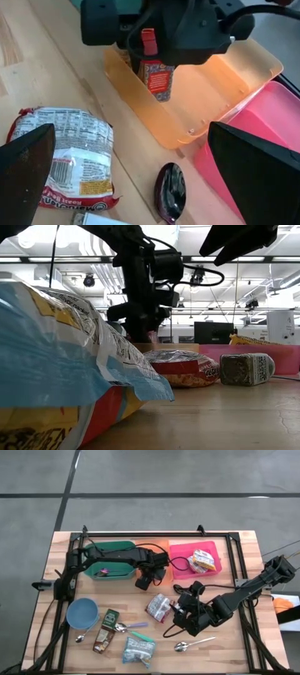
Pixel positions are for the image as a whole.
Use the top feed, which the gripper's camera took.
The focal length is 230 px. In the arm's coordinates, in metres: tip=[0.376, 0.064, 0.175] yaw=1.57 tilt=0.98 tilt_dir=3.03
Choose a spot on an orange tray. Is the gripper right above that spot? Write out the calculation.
Orange tray: pixel (223, 86)
Spot straight below the gripper: (102, 202)
Gap right in the picture ≈ 0.217 m
Gap up in the picture ≈ 0.205 m
Picture right, in the arm's axes = (cos(yaw), sin(yaw)) = (cos(1.57), sin(1.57)) = (0.001, 1.000)
Picture up, in the arm's axes = (-sin(yaw), cos(yaw)) = (-1.000, 0.001)
Move = gap right × picture right + gap up × picture up = 0.217 × (0.001, 1.000) + 0.205 × (-1.000, 0.001) = (-0.205, 0.217) m
Goal = tip + move = (0.376, 0.064) + (-0.205, 0.217) = (0.171, 0.281) m
Length of the move = √((-0.205)² + 0.217²) = 0.299 m
Lined up (within 0.02 m)? 0.299 ≥ 0.02, so no
